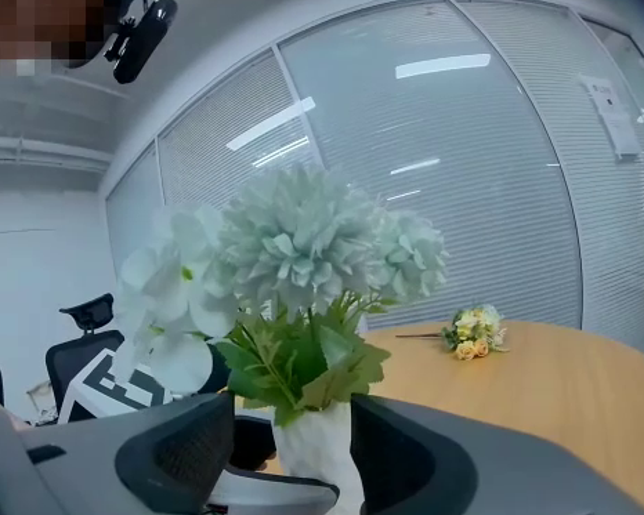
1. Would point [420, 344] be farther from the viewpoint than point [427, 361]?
yes
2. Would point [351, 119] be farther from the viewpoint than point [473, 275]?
yes
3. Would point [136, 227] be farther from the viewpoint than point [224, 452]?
yes
